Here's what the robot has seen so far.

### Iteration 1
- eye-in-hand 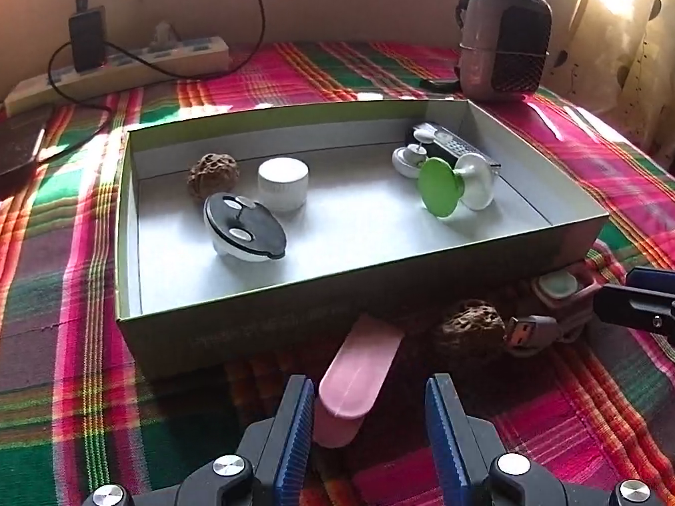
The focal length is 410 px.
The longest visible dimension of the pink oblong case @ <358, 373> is 2 inches.
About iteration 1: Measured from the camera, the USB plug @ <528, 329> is 6 inches away.

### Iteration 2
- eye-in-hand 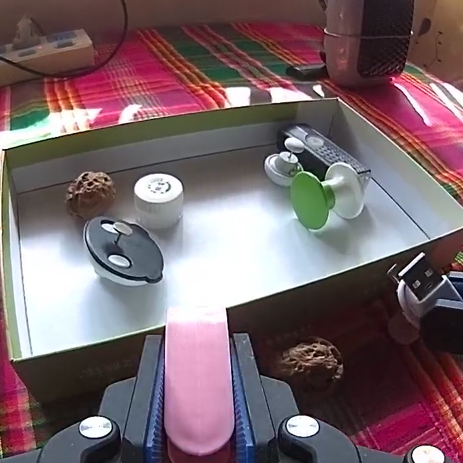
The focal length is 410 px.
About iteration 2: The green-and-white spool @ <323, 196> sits 8 inches from the camera.
